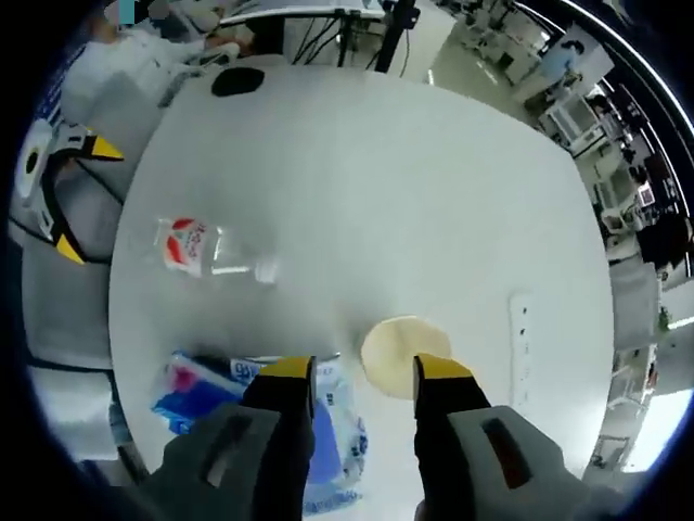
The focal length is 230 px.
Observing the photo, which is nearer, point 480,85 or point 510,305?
point 510,305

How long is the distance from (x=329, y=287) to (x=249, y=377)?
0.12m

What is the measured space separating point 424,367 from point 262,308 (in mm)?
180

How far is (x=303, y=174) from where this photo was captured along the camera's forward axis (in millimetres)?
266

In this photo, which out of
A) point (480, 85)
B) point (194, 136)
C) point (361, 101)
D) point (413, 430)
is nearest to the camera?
point (413, 430)

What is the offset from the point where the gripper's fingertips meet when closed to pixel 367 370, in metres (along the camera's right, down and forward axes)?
(-0.007, 0.027, 0.019)

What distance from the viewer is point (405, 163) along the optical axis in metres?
0.30

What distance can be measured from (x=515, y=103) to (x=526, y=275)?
3.40m

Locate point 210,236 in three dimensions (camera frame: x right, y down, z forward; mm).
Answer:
(-135, -16, 176)

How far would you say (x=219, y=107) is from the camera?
272 millimetres

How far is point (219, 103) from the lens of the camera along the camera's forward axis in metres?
0.27

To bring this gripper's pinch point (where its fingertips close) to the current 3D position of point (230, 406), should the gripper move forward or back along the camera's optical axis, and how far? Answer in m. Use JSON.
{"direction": "back", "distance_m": 0.072}

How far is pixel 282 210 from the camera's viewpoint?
0.817 feet

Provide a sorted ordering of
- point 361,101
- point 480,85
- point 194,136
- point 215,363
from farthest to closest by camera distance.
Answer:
point 480,85
point 361,101
point 194,136
point 215,363

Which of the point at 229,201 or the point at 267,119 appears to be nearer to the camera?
the point at 229,201

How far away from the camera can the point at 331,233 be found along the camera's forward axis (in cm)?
25.3

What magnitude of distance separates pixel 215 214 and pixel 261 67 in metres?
0.34

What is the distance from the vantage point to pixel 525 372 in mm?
255

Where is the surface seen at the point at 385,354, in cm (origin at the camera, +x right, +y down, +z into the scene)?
(1.8, 7.3, 15.4)

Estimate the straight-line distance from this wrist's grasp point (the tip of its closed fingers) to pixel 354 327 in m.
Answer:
0.11

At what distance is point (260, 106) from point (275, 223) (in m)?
0.21

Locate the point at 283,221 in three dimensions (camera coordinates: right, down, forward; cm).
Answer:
(-8.6, -3.6, 24.6)

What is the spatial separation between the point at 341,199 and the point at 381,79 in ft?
1.00

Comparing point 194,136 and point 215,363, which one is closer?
point 215,363

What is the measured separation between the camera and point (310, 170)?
270 mm

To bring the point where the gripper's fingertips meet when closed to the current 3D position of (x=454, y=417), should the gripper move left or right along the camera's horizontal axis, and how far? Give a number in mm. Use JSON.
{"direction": "right", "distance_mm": 18}

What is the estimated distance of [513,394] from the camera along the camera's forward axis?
0.24m
